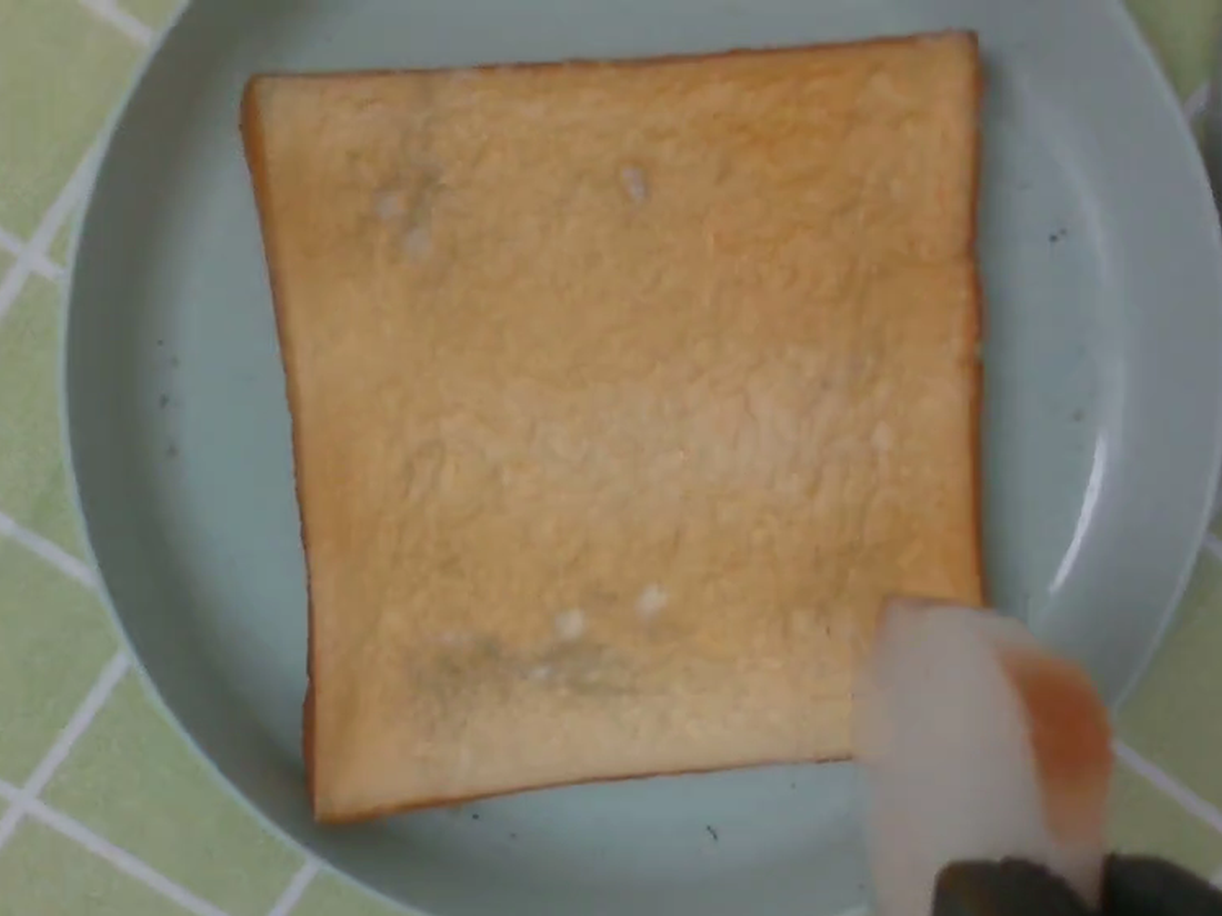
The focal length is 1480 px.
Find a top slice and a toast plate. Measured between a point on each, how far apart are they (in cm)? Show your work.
Top slice: at (622, 259), depth ≈ 23.2 cm
Toast plate: at (709, 861), depth ≈ 26.3 cm
Difference across the image ≈ 10.1 cm
Depth difference = 26.3 - 23.2 = 3.1 cm
Straight-line distance = sqrt(difference across the image^2 + depth difference^2) = sqrt(10.1^2 + 3.1^2) = 10.6 cm
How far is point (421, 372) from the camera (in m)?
0.23
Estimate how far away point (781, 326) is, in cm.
23.7
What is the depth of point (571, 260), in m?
0.23
